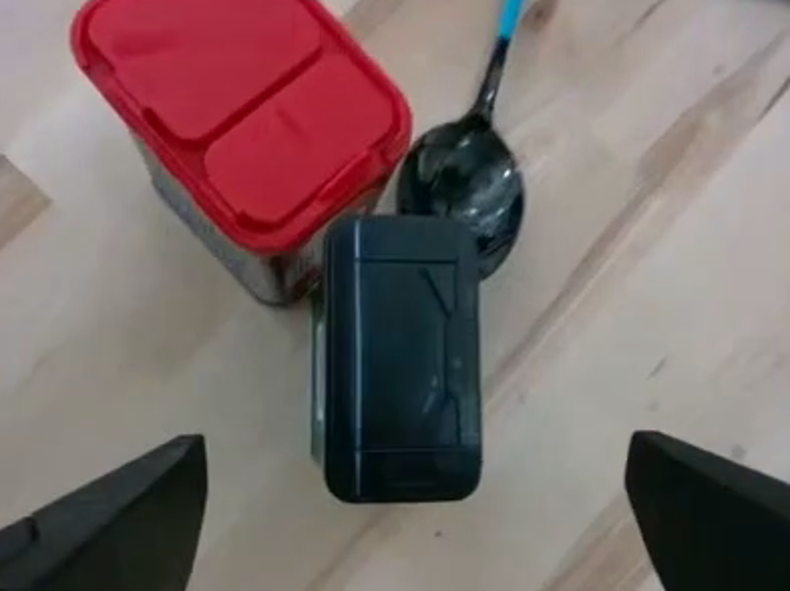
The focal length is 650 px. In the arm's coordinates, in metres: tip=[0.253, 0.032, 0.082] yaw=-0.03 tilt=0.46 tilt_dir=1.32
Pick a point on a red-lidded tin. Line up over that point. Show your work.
Red-lidded tin: pixel (262, 109)
Going straight down, the gripper lands at: (403, 453)
Error right in the picture: about -0.028 m
Error up in the picture: about 0.068 m
Picture right, in the arm's axes = (cos(yaw), sin(yaw)) = (cos(-0.03), sin(-0.03)) = (1.000, -0.030)
Picture up, in the arm's axes = (-sin(yaw), cos(yaw)) = (0.030, 1.000)
Move = error right * picture right + error up * picture up = -0.028 * (1.000, -0.030) + 0.068 * (0.030, 1.000) = (-0.026, 0.069) m
New position = tip + move = (0.253, 0.032) + (-0.026, 0.069) = (0.227, 0.101) m
Length of the move = sqrt((-0.026)^2 + 0.069^2) = 0.074 m
Lined up to begin with (within 0.02 m)? 0.074 >= 0.02, so no
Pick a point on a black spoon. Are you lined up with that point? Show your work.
Black spoon: pixel (459, 177)
Going straight down, the gripper lands at: (403, 453)
Error right in the picture: about 0.030 m
Error up in the picture: about 0.081 m
Picture right, in the arm's axes = (cos(yaw), sin(yaw)) = (cos(-0.03), sin(-0.03)) = (1.000, -0.030)
Picture up, in the arm's axes = (-sin(yaw), cos(yaw)) = (0.030, 1.000)
Move = error right * picture right + error up * picture up = 0.030 * (1.000, -0.030) + 0.081 * (0.030, 1.000) = (0.032, 0.080) m
New position = tip + move = (0.253, 0.032) + (0.032, 0.080) = (0.285, 0.112) m
Length of the move = sqrt(0.032^2 + 0.080^2) = 0.086 m
Lined up (within 0.02 m)? 0.086 >= 0.02, so no
